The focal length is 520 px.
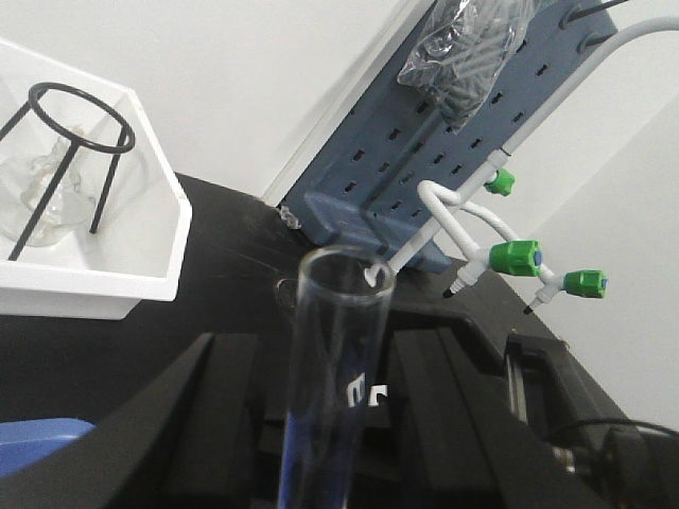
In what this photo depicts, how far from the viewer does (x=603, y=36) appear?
0.892 meters

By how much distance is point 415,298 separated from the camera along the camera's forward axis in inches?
35.94

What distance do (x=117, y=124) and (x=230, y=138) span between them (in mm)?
221

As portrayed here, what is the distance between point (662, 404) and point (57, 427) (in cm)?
126.0

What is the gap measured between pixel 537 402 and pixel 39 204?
0.354 meters

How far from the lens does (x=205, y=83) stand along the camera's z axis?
0.638m

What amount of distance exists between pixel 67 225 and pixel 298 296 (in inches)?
15.60

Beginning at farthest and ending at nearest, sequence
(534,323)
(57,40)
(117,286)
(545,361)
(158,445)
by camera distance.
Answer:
(534,323) → (57,40) → (117,286) → (545,361) → (158,445)

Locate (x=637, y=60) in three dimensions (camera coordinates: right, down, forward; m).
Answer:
(0.626, -0.350, 1.072)

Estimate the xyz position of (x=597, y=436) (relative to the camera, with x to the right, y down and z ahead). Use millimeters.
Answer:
(86, 65, 169)

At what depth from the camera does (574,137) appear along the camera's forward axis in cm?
115.4

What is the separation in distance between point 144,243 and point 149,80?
0.807 feet

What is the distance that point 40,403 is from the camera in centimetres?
35.2

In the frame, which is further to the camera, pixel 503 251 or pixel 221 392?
pixel 503 251

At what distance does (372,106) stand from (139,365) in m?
0.487

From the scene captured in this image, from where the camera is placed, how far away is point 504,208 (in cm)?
123.6

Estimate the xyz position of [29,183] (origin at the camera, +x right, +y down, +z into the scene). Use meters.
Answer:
(-0.231, -0.038, 0.407)

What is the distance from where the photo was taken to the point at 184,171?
71.6 cm

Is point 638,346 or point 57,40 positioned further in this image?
point 638,346

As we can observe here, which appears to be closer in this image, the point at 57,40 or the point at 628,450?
the point at 628,450

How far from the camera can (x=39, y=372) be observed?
14.53 inches

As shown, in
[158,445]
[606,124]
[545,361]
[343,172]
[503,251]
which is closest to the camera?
[158,445]

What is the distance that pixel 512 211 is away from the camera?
1264 millimetres
